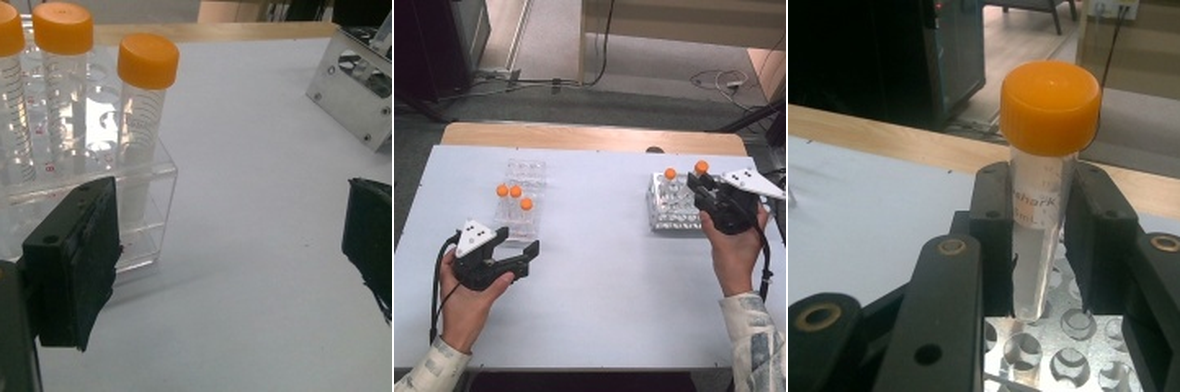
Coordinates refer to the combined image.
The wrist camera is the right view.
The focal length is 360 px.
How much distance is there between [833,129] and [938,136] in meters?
0.159

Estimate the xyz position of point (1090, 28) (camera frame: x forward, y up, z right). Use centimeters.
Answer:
(128.1, 62.0, 39.6)

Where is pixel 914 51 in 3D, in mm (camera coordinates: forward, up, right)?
(1425, 571, -272)

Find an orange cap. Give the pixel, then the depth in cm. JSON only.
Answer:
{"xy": [1048, 98], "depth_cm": 6.1}

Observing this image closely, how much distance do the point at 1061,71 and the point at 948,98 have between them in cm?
174.4

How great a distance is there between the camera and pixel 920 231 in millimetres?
341

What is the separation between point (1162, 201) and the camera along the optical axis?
38.6cm

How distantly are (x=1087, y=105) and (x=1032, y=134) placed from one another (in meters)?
0.011

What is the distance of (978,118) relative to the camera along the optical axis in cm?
190.8

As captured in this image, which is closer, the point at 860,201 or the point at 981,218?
the point at 981,218

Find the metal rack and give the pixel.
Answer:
[1060, 350]

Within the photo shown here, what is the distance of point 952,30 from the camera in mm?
1598

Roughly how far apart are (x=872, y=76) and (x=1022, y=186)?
1540 millimetres

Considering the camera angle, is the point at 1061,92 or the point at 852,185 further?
the point at 852,185

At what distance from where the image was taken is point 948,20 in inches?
61.21

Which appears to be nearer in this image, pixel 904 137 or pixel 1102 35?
pixel 904 137

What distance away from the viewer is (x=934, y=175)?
40.7cm

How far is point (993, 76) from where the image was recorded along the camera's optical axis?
2357mm

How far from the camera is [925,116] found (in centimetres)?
161.5
